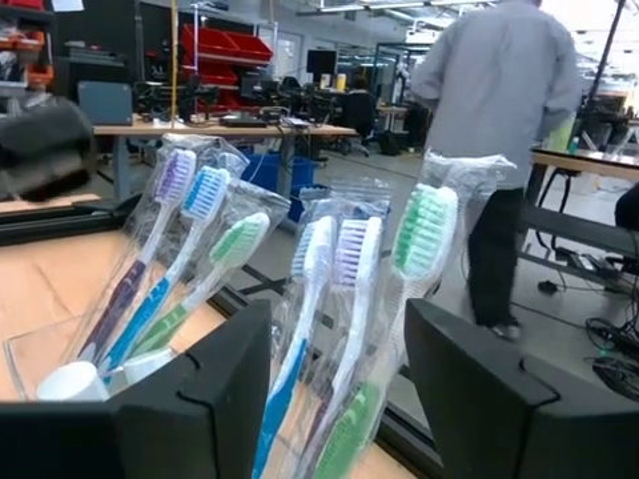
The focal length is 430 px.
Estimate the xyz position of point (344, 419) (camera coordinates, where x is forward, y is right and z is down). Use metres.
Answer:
(0.156, 0.009, 0.065)

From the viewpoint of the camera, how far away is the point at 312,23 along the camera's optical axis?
5348 millimetres

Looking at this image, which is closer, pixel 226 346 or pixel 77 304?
pixel 226 346

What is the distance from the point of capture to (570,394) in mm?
62

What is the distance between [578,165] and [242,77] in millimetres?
3869

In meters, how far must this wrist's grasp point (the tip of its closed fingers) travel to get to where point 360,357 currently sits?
0.057

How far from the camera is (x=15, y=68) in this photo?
1.676m

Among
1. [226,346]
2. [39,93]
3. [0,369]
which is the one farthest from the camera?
[39,93]

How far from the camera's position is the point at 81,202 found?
58.8cm

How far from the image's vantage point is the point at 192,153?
221 mm

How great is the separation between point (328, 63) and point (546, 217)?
11.419 ft

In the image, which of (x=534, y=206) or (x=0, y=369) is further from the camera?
(x=534, y=206)

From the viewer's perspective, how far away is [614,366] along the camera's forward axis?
1.939 metres

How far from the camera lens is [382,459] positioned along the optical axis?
0.269m

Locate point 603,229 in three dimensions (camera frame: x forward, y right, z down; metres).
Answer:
(2.117, 1.353, -0.047)

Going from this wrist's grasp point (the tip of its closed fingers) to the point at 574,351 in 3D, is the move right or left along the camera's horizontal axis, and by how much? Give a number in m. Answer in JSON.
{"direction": "right", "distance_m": 1.185}

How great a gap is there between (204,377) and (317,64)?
5.412 metres

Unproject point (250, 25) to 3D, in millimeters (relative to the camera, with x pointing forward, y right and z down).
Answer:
(5033, -813, -2517)

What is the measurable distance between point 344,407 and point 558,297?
2855 millimetres

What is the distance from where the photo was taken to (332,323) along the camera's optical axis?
0.168 m

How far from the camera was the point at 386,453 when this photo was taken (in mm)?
274

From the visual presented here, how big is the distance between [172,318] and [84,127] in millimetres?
99

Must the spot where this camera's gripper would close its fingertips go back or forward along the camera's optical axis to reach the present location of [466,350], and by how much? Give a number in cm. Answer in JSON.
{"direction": "back", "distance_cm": 3.3}

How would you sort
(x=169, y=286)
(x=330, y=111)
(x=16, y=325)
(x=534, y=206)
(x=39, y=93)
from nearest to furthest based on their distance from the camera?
(x=169, y=286) → (x=16, y=325) → (x=39, y=93) → (x=534, y=206) → (x=330, y=111)

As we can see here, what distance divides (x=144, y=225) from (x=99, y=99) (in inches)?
79.07

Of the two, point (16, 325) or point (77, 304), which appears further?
point (77, 304)

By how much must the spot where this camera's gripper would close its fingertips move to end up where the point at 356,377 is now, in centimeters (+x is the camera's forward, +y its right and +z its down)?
(4.9, 0.9, 3.2)
